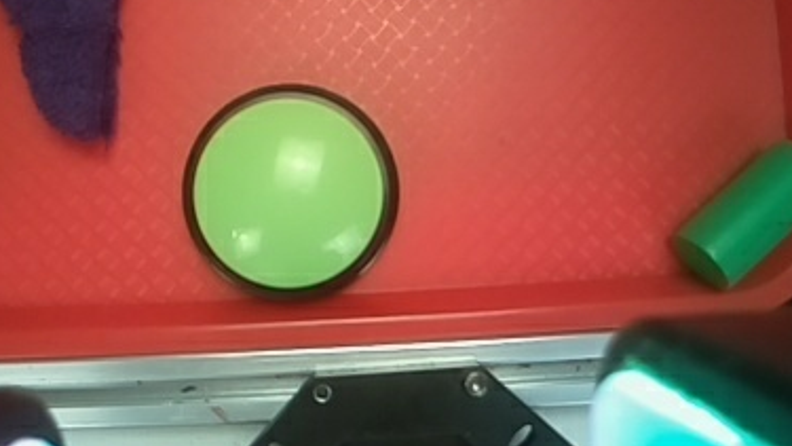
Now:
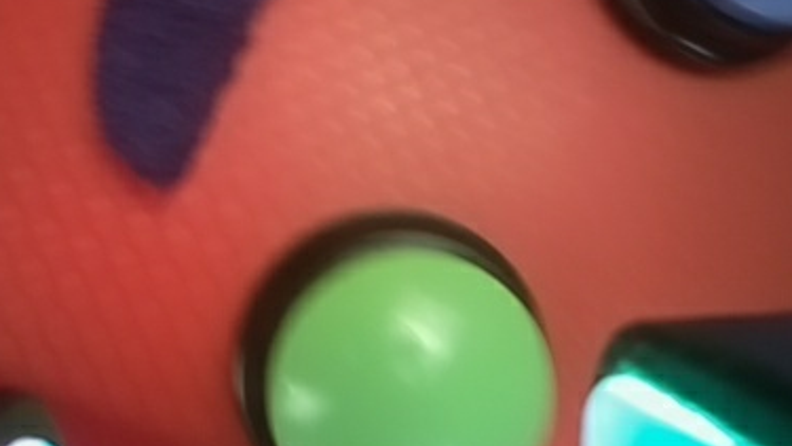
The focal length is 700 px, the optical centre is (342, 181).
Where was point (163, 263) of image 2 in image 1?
[126, 192]
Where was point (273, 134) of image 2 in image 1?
[159, 84]
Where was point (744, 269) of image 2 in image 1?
[519, 31]
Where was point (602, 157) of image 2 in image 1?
[382, 1]
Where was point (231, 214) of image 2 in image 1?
[154, 144]
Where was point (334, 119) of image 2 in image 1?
[193, 57]
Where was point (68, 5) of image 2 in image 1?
[4, 63]
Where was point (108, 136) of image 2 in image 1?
[54, 125]
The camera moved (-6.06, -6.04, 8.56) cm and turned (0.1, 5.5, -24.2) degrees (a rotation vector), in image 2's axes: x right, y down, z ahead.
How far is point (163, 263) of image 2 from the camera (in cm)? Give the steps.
In image 1: (126, 192)
Lens distortion: small
Without the rotation = (126, 192) rotated by (-0.1, -5.5, 24.2) degrees = (67, 87)
Disparity in y = 87 - 263 = -176 px
Pixels from centre = 87 - 181 = -94 px
Depth = (focal length × move down - pixels from centre × move ahead) / disparity = (700 × (-6.04) - (-94) × 8.56) / (-176) = (-4228 - (-804.64)) / (-176) = -3423.36 / (-176) = 19.5 cm
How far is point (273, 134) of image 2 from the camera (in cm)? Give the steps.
In image 1: (159, 84)
Lens distortion: small
Without the rotation = (159, 84) rotated by (-0.1, -5.5, 24.2) degrees = (145, 0)
Disparity in y = 0 - 134 = -134 px
Pixels from centre = 0 - 181 = -181 px
Depth = (focal length × move down - pixels from centre × move ahead) / disparity = (700 × (-6.04) - (-181) × 8.56) / (-134) = (-4228 - (-1549.36)) / (-134) = -2678.64 / (-134) = 20.0 cm
